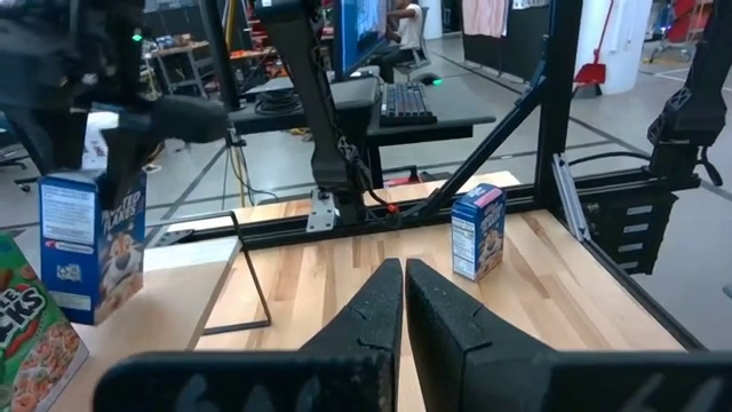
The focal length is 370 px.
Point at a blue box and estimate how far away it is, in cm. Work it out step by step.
Position in the image: (478, 210)
Endpoints: (478, 185), (478, 279)
Apparent size = 279 - 185 = 94 px
Actual size ≈ 13.4 cm
Distance = focal length · actual size / apparent size = 370 · 13.4 / 94 = 52.7 cm
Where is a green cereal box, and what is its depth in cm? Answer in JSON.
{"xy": [44, 353], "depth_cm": 26.3}
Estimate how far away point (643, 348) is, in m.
0.406
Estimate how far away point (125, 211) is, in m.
0.309
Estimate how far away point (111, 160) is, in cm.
27.6
